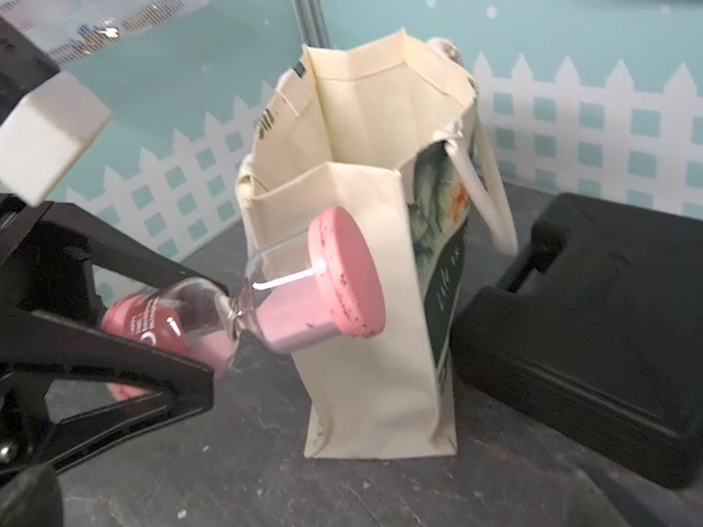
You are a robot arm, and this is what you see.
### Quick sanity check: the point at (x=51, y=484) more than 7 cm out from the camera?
yes

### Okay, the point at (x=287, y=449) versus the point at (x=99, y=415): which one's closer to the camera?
the point at (x=99, y=415)

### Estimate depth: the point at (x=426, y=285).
39.8 cm

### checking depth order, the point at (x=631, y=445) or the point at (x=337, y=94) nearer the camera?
the point at (x=631, y=445)

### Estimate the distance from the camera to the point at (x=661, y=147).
61.0 cm

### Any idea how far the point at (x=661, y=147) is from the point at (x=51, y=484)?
67.7 cm

